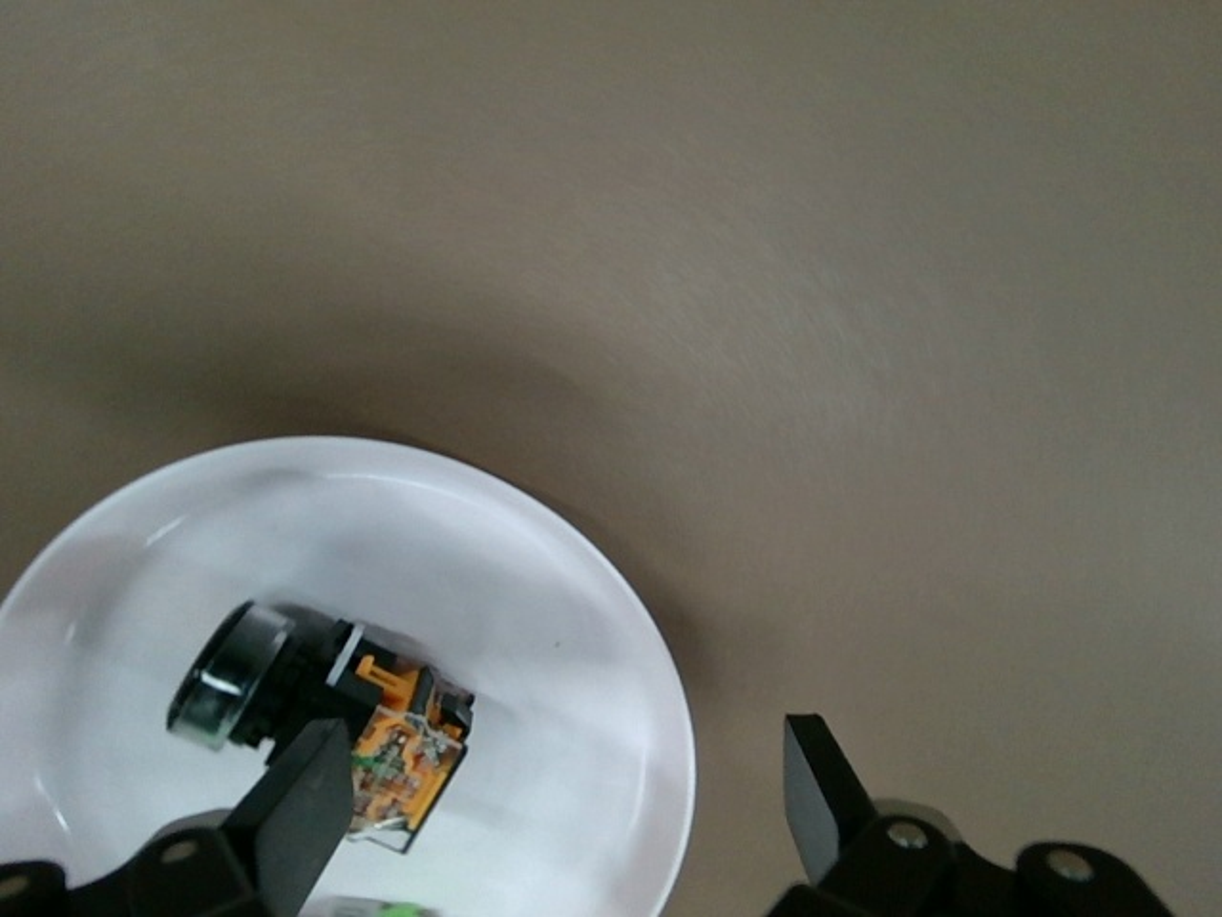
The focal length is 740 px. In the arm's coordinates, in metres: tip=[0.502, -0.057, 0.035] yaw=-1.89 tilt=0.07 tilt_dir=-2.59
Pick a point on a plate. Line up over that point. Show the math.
Plate: at (554, 631)
Where the gripper would land: (566, 653)
Offset right in the picture ≈ -0.003 m
Offset up in the picture ≈ 0.007 m
Picture right, in the arm's axes = (cos(yaw), sin(yaw)) = (cos(-1.89), sin(-1.89)) = (-0.314, -0.949)
Picture up, in the arm's axes = (-sin(yaw), cos(yaw)) = (0.949, -0.314)
Move = offset right × picture right + offset up × picture up = -0.003 × (-0.314, -0.949) + 0.007 × (0.949, -0.314) = (0.008, 0.001) m
Goal = tip + move = (0.502, -0.057) + (0.008, 0.001) = (0.510, -0.056) m
Length of the move = √(0.008² + 0.001²) = 0.008 m
Lined up already (within 0.02 m)? 0.008 < 0.02, so yes
